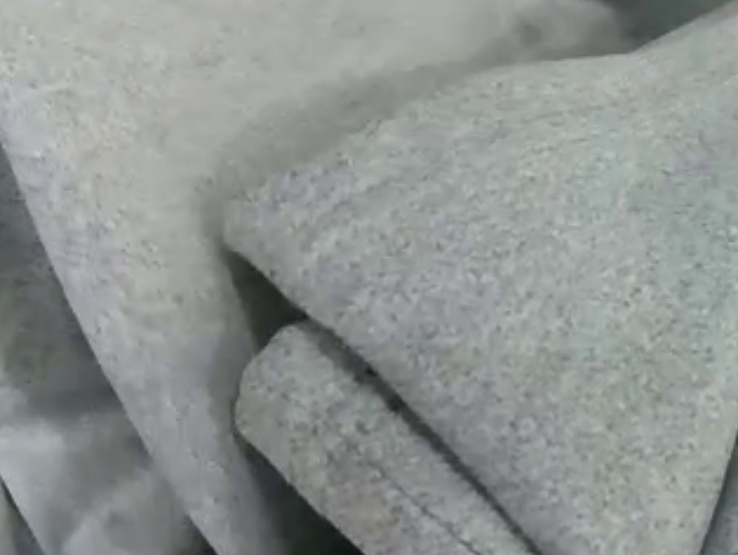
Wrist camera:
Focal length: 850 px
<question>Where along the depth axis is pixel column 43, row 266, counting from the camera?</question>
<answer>16 centimetres.</answer>
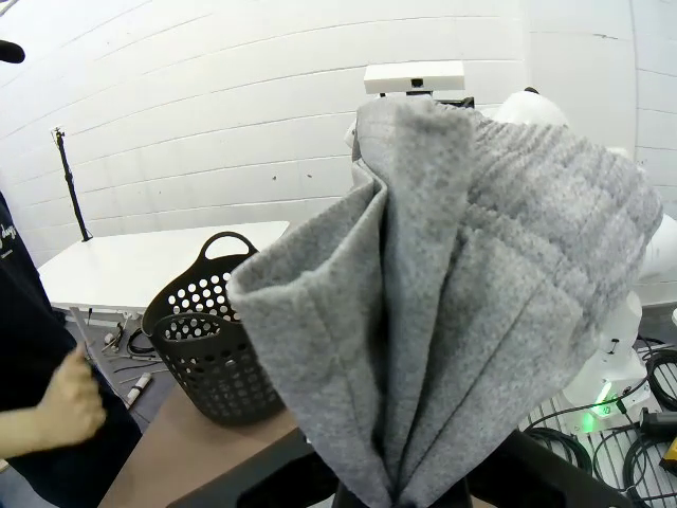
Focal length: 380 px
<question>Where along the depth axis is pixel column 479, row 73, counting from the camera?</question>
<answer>140 centimetres.</answer>
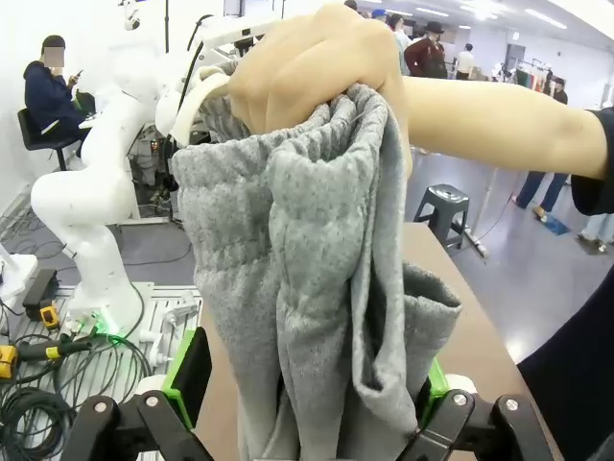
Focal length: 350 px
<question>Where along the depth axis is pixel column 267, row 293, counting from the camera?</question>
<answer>9 centimetres.</answer>
